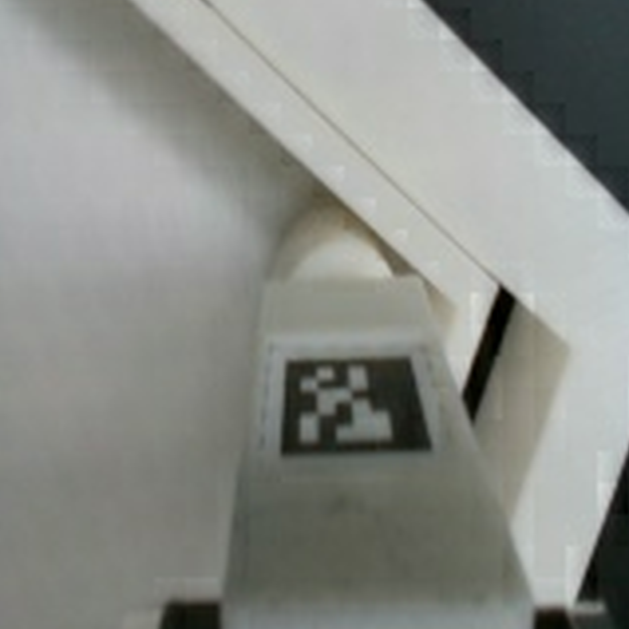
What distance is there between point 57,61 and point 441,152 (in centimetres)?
8.9

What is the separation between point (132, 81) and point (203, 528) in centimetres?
6.7

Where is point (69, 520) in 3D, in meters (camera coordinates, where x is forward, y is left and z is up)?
(0.163, 0.063, -0.030)

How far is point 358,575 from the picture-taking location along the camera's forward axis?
0.067 meters

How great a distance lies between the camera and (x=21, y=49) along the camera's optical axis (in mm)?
146

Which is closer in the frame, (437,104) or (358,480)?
(358,480)

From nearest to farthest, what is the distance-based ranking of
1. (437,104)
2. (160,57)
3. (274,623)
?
(274,623)
(437,104)
(160,57)

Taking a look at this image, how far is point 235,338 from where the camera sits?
16.0 centimetres

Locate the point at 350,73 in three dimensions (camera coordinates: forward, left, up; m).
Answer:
(0.126, -0.007, 0.027)

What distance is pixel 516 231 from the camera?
0.133 meters

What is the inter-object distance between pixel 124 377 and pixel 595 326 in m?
0.112

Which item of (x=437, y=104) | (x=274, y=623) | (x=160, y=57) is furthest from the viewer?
(x=160, y=57)

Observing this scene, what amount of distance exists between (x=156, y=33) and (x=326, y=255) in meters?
0.051

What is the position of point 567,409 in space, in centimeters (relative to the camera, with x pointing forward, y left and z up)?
(14.0, -5.7, -1.2)

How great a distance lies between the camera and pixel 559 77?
16.0cm

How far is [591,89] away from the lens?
16.1 cm

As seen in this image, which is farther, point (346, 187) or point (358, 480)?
point (346, 187)

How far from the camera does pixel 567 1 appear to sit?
0.158m

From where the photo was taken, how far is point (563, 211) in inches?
5.27

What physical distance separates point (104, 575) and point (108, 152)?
2.47 inches

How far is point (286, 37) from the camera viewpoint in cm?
12.4

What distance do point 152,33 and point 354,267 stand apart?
0.188ft

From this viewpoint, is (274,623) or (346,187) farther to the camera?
(346,187)
